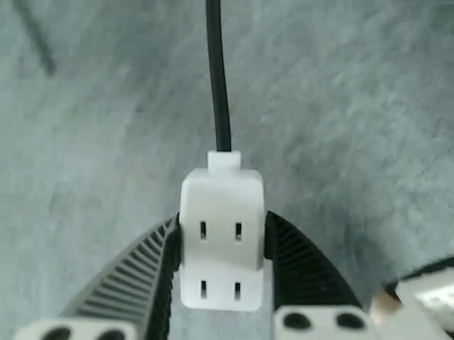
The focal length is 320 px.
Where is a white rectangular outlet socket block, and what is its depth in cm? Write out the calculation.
Position in the image: (223, 201)
Edge pixels: (222, 152), (222, 309)
Size in pixels = 309 - 152 = 157 px
Physical size ≈ 5.9 cm
Depth = focal length * physical size / size in pixels = 320 * 5.9 / 157 = 12.0 cm
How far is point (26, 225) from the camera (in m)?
0.244
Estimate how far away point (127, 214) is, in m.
0.232
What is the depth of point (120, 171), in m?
0.223
